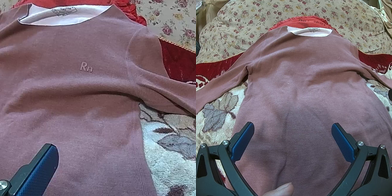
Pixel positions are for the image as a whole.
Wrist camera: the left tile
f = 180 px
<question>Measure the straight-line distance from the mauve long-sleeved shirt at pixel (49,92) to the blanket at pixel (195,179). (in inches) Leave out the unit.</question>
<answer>9.3</answer>
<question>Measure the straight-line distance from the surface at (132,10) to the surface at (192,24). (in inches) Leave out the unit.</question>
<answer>6.9</answer>
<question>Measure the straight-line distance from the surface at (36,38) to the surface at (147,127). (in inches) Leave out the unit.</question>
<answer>9.6</answer>
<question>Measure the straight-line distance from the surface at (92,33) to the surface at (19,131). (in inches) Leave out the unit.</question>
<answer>8.0</answer>
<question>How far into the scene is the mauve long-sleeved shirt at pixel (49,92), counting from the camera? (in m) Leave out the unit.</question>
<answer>0.271</answer>
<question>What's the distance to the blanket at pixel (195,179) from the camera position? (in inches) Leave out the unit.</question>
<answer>7.1</answer>
